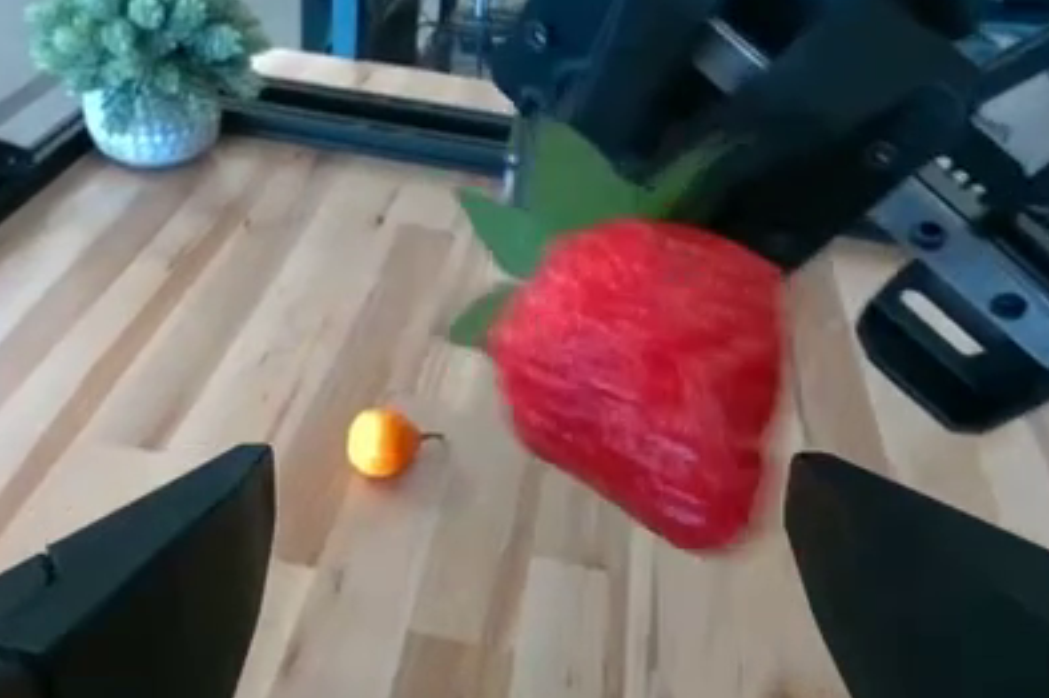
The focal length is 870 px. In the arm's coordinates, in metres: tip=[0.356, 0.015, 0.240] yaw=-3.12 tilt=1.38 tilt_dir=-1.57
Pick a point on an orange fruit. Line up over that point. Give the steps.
Orange fruit: at (387, 438)
Spot straight below the gripper: (534, 502)
Offset right in the picture: about -0.025 m
Offset up in the picture: about 0.239 m
Picture right, in the arm's axes = (cos(yaw), sin(yaw)) = (cos(-3.12), sin(-3.12)) = (-1.000, -0.022)
Picture up, in the arm's axes = (-sin(yaw), cos(yaw)) = (0.022, -1.000)
Move = offset right * picture right + offset up * picture up = -0.025 * (-1.000, -0.022) + 0.239 * (0.022, -1.000) = (0.030, -0.238) m
Goal = tip + move = (0.356, 0.015) + (0.030, -0.238) = (0.386, -0.223) m
Length of the move = sqrt(0.030^2 + (-0.238)^2) = 0.240 m
Already lined up (within 0.02 m)? 0.240 >= 0.02, so no
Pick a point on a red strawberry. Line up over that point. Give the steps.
Red strawberry: at (637, 334)
Spot straight below the gripper: (534, 502)
Offset right in the picture: about 0.004 m
Offset up in the picture: about -0.015 m (measured in the arm's xy plane; from this camera angle, the point appears above the landing spot)
Picture right, in the arm's axes = (cos(yaw), sin(yaw)) = (cos(-3.12), sin(-3.12)) = (-1.000, -0.022)
Picture up, in the arm's axes = (-sin(yaw), cos(yaw)) = (0.022, -1.000)
Move = offset right * picture right + offset up * picture up = 0.004 * (-1.000, -0.022) + (-0.015) * (0.022, -1.000) = (-0.004, 0.015) m
Goal = tip + move = (0.356, 0.015) + (-0.004, 0.015) = (0.352, 0.030) m
Length of the move = sqrt((-0.004)^2 + 0.015^2) = 0.016 m
Already lined up (within 0.02 m)? 0.016 < 0.02, so yes
